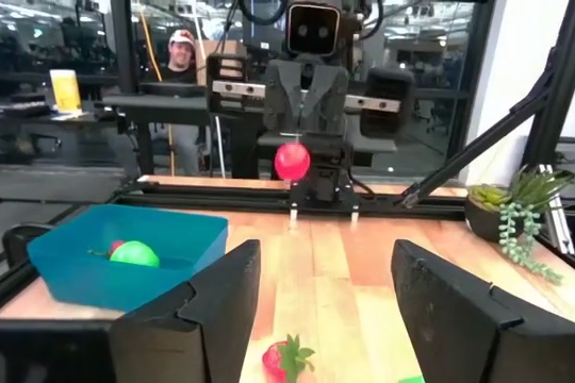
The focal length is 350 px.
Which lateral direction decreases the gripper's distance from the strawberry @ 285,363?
left
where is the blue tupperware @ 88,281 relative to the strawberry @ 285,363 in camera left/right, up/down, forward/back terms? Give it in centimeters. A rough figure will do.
left by 20, up by 5, forward by 7
